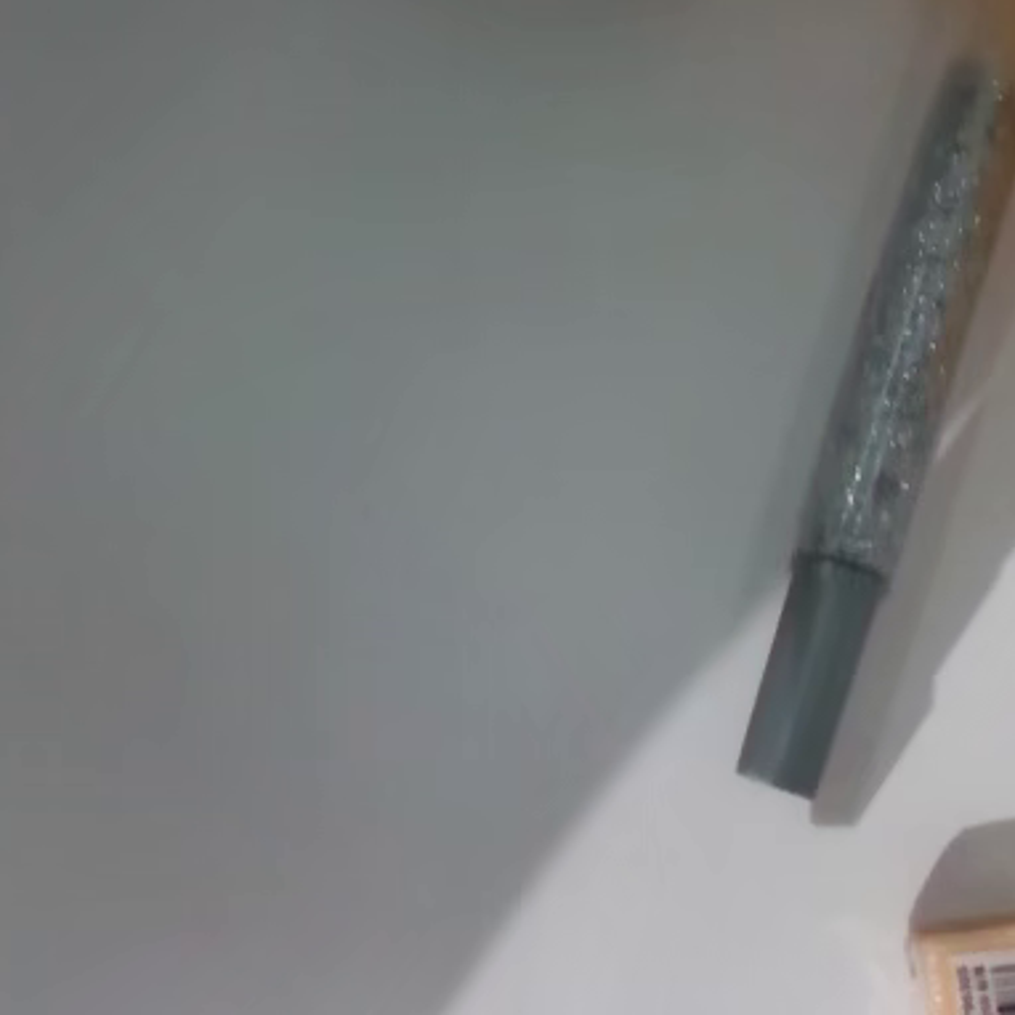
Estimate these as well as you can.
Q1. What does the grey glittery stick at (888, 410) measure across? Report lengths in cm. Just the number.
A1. 1.5

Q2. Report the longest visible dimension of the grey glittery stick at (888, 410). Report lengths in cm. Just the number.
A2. 11.4

